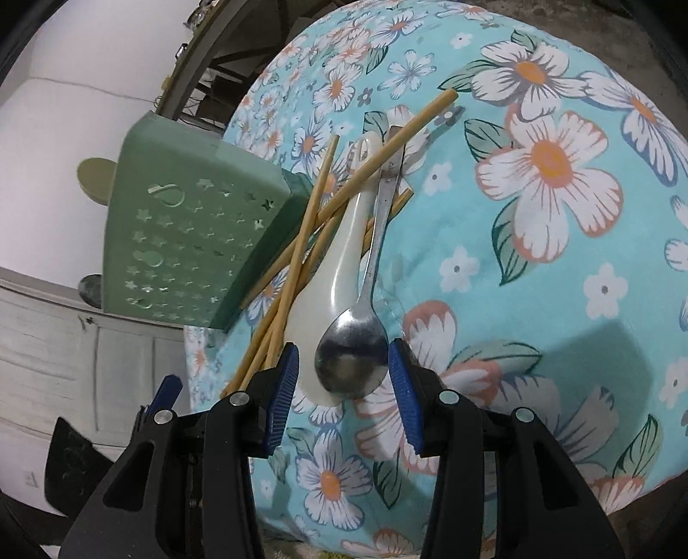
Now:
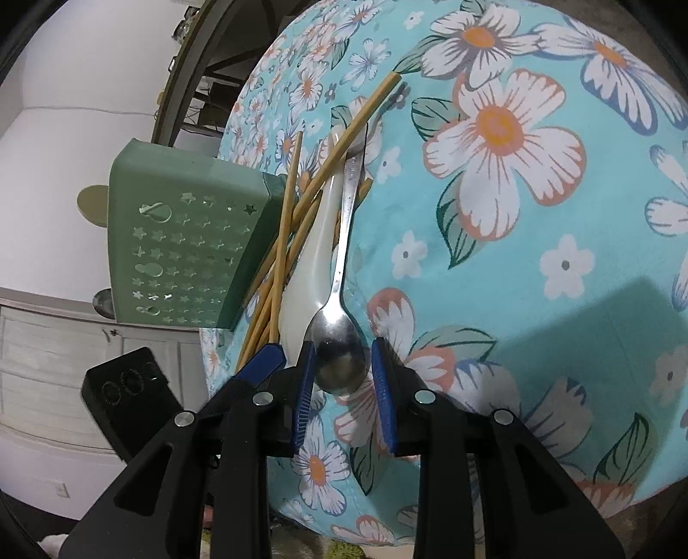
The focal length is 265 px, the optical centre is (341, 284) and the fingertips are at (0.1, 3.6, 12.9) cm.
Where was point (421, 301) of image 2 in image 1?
[467, 315]
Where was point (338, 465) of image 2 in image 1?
[357, 480]
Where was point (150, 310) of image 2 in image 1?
[141, 303]
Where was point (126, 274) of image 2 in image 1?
[121, 261]
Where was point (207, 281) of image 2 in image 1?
[208, 277]
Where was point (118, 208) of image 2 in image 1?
[125, 185]
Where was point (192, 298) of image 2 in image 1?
[189, 294]
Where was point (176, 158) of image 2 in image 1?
[196, 139]
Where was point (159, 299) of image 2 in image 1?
[153, 291]
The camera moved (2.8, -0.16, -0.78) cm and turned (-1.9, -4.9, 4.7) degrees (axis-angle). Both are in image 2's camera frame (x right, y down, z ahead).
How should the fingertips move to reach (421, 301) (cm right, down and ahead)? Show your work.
Match in image 1: (467, 315)
Lens distortion: too large to triangulate
Depth by eye: about 9.6 cm
Right of the camera = (x - centre x) * depth / focal length = (421 - 341) * 9.6 / 265 = 2.9 cm
Down from the camera = (y - centre y) * depth / focal length = (301 - 284) * 9.6 / 265 = 0.6 cm
Offset = (right, down, depth) - fingertips = (2.9, 0.6, 9.6) - (0.1, 3.6, 12.9) = (2.8, -3.0, -3.3) cm
Is that point where the fingertips would close? no
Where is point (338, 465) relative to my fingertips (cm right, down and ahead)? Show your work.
Match in image 1: (357, 480)
Lens distortion: too large to triangulate
Depth by eye: about 12.2 cm
Right of the camera: about -0.2 cm
Down from the camera: about 10.0 cm
Offset = (right, down, depth) - fingertips = (-0.2, 10.0, 12.2) - (0.1, 3.6, 12.9) = (-0.3, 6.4, -0.7) cm
Is that point where the fingertips would close? no
